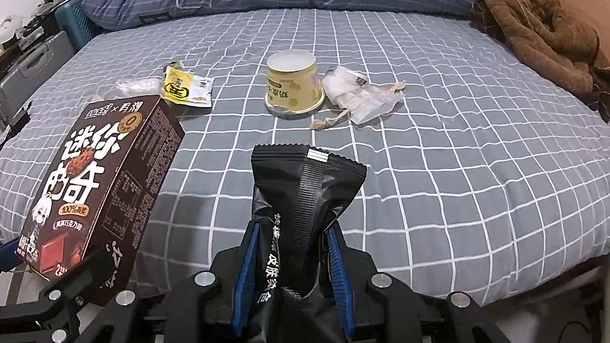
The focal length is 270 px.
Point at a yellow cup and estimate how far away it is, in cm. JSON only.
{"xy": [295, 85], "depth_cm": 32.6}
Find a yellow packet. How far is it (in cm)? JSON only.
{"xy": [186, 88], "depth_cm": 38.5}
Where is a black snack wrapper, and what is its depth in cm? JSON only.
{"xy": [302, 229], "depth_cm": 10.8}
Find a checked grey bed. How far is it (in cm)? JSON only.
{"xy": [440, 160], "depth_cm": 29.4}
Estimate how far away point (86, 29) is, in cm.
81.8
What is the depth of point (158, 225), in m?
0.246
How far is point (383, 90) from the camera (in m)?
0.371
